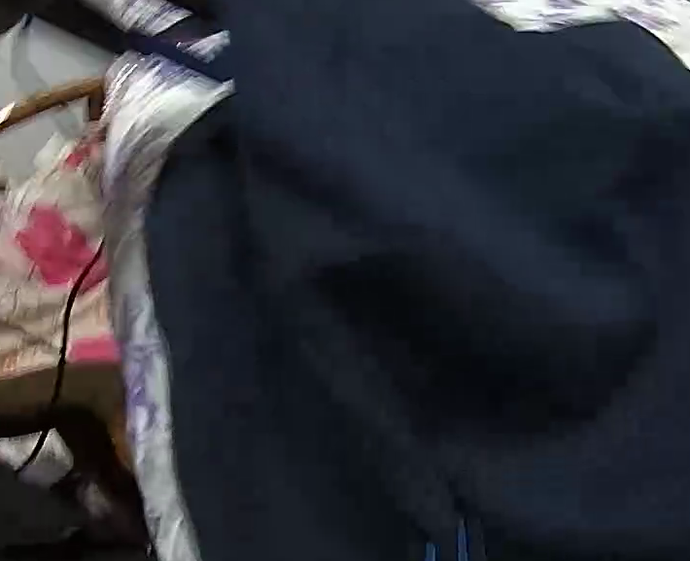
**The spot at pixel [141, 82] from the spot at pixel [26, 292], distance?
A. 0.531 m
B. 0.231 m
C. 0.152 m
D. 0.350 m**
D

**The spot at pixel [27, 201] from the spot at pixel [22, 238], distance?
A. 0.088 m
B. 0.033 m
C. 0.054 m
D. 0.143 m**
C

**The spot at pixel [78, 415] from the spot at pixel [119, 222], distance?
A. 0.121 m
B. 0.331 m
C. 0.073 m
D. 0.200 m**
A

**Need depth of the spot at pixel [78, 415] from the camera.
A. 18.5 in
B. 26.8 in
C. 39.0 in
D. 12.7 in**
D

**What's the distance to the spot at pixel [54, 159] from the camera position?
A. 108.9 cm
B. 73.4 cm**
B

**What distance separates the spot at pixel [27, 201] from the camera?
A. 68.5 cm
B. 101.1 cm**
A

